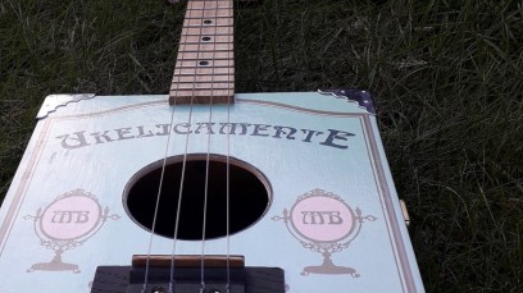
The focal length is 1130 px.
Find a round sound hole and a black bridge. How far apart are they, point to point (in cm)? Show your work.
Round sound hole: at (198, 197), depth ~ 64.5 cm
Black bridge: at (189, 287), depth ~ 52.2 cm
Offset in the image plane ~ 4.0 cm
Depth offset = 64.5 - 52.2 = 12.3 cm
Distance = sqrt(offset in the image plane**2 + depth offset**2) = sqrt(4.0**2 + 12.3**2) = 12.9 cm
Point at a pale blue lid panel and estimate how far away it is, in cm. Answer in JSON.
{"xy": [291, 234], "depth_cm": 55.3}
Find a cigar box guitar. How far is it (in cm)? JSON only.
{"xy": [198, 274], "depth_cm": 53.3}
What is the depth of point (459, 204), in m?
0.698
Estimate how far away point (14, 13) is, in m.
0.931
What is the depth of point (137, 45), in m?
0.903
